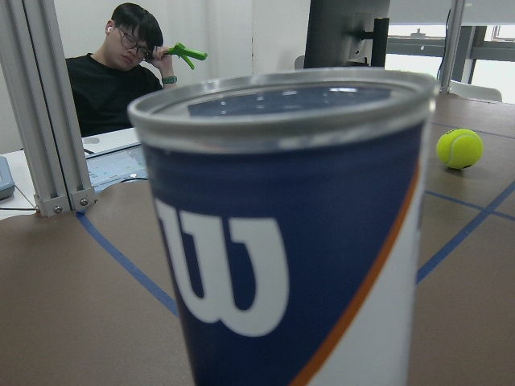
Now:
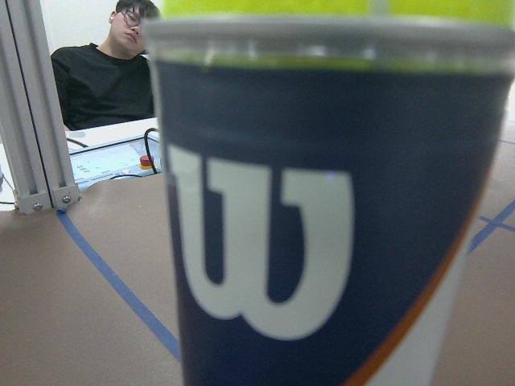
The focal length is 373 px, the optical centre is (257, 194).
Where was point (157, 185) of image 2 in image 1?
hidden
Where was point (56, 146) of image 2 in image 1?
[74, 154]
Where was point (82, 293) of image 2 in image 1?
[108, 285]
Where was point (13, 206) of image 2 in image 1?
[33, 210]
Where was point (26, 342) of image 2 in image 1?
[62, 329]
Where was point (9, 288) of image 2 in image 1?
[40, 283]
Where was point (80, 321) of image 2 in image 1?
[110, 309]
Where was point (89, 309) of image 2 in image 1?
[116, 299]
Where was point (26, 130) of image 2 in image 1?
[46, 139]
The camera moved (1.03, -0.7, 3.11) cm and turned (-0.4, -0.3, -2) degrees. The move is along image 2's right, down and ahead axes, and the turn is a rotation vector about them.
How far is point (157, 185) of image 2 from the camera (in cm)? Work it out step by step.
In image 1: hidden, so can't triangulate
Depth by eye ≈ 53.2 cm
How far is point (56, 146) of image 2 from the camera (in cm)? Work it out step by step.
In image 1: (74, 154)
Lens distortion: small
Without the rotation = (74, 154) rotated by (0.4, 0.3, 2) degrees = (78, 145)
Parallax in x = 78 - 56 = 22 px
Pixels from centre = 78 - 257 = -179 px
Depth = (focal length * move right - pixels from centre * move ahead) / parallax = (373 * 1.03 - (-179) * 3.11) / 22 = (384.19 - (-556.69)) / 22 = 940.88 / 22 = 42.8 cm
